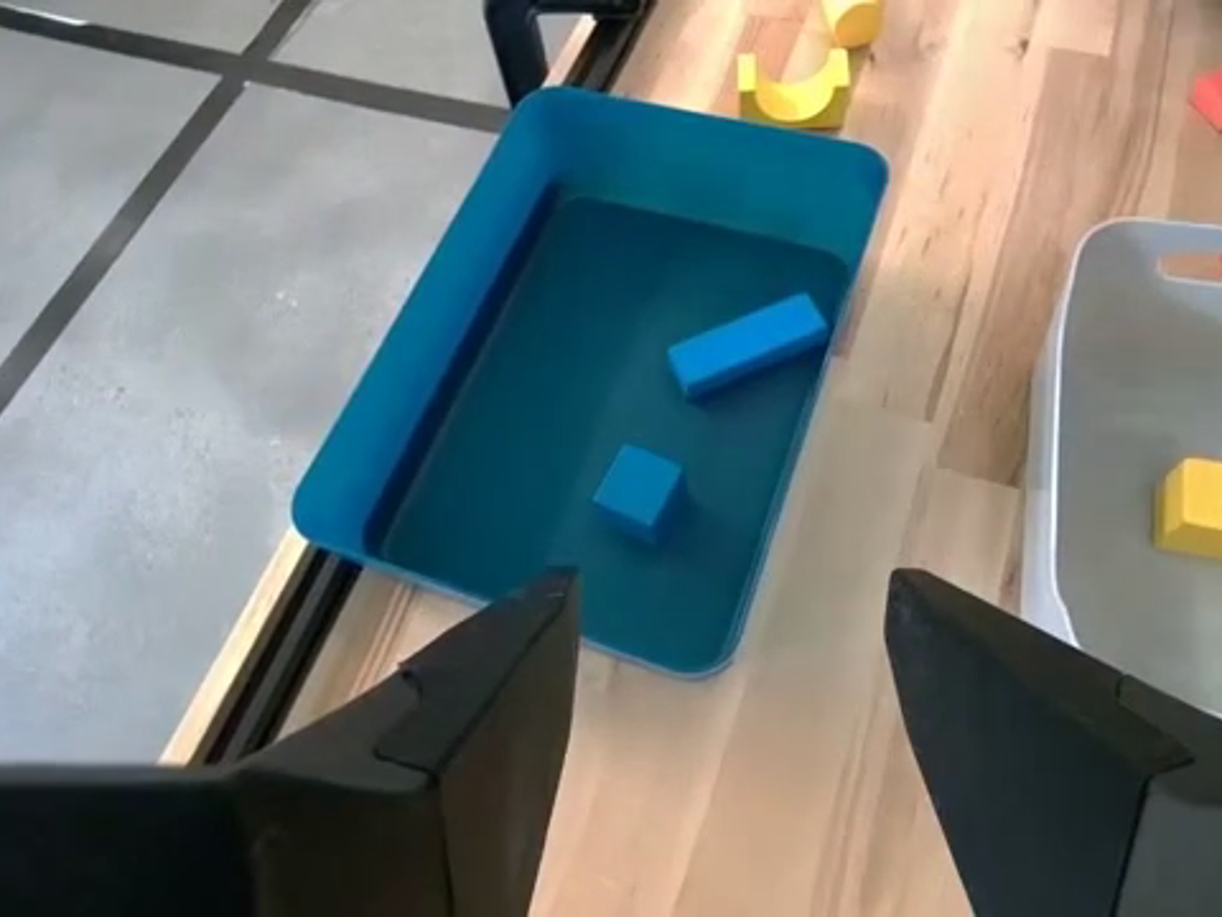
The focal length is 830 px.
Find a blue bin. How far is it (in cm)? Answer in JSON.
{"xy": [653, 217], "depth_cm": 45.0}
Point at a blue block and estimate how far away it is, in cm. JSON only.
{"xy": [782, 329], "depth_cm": 39.6}
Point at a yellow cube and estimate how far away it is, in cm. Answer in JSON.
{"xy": [1213, 492], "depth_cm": 32.8}
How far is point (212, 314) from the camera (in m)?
1.51
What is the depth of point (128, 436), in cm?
140.8
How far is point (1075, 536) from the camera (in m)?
0.36
